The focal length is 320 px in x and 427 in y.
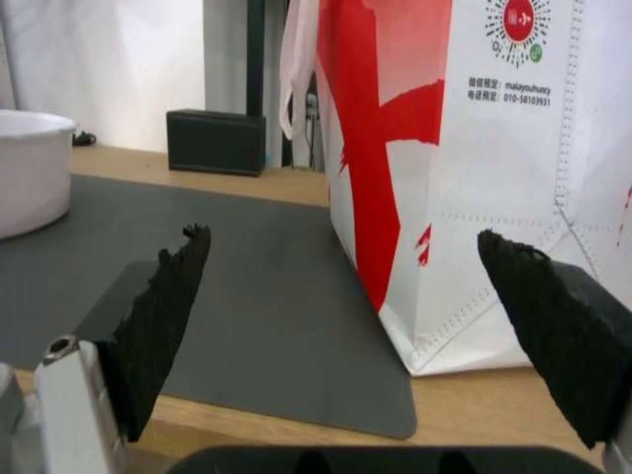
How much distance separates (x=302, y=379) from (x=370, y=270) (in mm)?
88

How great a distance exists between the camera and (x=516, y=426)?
228 millimetres

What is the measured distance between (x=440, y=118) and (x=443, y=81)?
0.02 meters

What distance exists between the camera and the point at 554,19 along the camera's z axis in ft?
0.67

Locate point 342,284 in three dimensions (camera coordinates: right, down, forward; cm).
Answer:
(3.2, 4.3, 38.1)

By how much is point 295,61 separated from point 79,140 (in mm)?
778

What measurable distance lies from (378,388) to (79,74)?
38.97 inches

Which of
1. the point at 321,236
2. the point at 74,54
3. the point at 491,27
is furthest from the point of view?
the point at 74,54

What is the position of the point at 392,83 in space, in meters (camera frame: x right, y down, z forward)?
(0.054, -0.080, 0.225)

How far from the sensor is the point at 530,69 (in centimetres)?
20.7

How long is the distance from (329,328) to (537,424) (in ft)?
0.57

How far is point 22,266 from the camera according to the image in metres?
0.34

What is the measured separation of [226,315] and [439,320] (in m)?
0.20

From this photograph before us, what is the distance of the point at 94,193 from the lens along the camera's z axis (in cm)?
53.8

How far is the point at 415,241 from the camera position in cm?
23.0

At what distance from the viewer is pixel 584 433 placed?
0.267ft

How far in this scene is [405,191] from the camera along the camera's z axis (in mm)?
228

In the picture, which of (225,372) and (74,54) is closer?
(225,372)

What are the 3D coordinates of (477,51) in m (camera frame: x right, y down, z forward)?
(0.103, -0.088, 0.203)

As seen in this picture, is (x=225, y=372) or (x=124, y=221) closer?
(x=225, y=372)

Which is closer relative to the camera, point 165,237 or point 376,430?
point 376,430

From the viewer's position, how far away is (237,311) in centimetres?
32.4

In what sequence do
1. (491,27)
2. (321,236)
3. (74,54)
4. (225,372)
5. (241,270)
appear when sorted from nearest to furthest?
(491,27), (225,372), (241,270), (321,236), (74,54)
